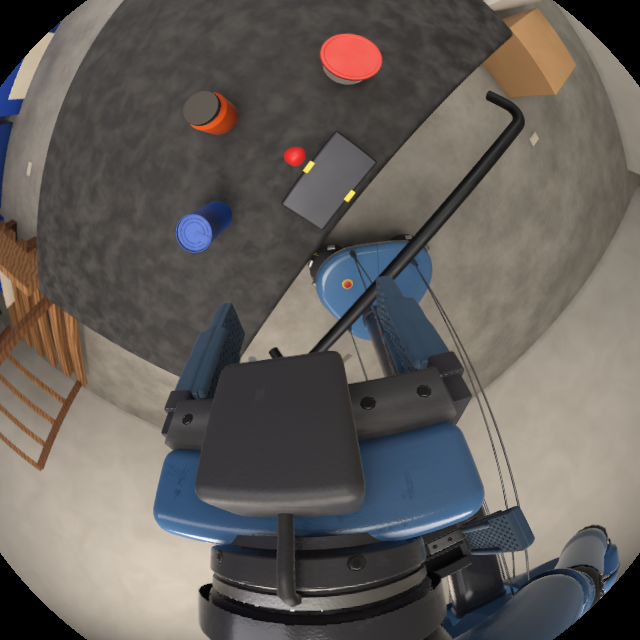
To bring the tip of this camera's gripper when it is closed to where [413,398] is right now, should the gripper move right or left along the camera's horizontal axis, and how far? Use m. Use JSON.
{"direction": "right", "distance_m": 0.037}

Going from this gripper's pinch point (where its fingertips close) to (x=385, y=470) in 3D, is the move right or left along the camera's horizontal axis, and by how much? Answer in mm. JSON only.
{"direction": "right", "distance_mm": 25}

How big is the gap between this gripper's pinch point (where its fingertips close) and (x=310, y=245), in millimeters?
363

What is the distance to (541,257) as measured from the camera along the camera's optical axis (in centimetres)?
129.1

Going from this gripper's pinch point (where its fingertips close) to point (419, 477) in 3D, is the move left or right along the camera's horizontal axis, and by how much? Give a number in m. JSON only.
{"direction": "right", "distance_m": 0.033}

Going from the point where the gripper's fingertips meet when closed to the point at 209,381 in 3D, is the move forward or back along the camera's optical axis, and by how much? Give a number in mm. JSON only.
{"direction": "back", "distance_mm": 58}

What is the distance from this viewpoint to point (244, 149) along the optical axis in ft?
1.162

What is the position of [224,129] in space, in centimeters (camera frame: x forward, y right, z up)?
(30.2, -16.8, 33.5)

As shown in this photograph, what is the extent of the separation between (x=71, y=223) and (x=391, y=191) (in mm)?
1295

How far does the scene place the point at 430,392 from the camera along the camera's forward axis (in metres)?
0.065

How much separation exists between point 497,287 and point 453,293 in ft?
1.418

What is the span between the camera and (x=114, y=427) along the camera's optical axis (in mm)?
1825

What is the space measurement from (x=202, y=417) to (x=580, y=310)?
3230 mm

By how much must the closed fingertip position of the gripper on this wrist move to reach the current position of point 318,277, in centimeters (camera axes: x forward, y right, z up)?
(86.5, 0.3, 17.5)

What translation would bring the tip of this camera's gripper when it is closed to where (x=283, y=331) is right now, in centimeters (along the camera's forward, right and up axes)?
(135.6, -22.4, -8.2)

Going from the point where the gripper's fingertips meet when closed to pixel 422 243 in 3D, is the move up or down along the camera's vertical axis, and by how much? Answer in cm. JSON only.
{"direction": "up", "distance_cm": 10.6}

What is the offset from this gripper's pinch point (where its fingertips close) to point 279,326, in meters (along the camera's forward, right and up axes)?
(1.329, -0.246, -0.050)

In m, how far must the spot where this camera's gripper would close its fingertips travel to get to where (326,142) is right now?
0.362

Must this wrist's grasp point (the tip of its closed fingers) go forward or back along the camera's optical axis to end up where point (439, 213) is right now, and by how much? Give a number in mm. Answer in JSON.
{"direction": "forward", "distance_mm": 142}

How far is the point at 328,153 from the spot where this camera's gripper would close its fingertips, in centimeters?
35.2
